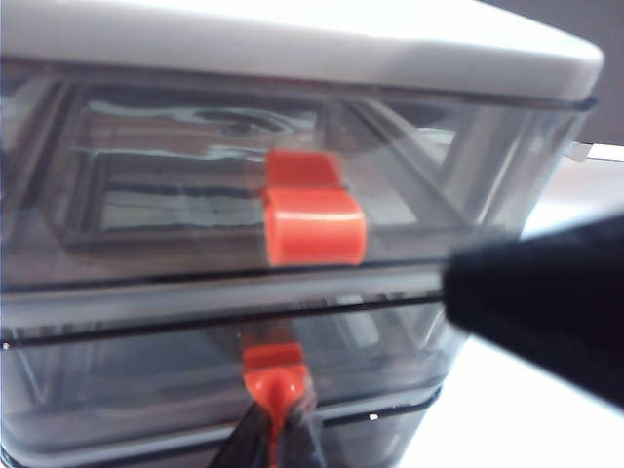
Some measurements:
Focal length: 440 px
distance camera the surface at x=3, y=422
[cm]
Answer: Roughly 9.6 cm.
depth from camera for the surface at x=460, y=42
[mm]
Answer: 79 mm from the camera.
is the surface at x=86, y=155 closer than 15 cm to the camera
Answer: Yes
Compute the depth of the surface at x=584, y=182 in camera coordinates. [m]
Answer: It's about 0.471 m away.
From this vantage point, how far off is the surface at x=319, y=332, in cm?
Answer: It's about 10.3 cm away.
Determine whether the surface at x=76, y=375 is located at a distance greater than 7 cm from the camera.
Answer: Yes
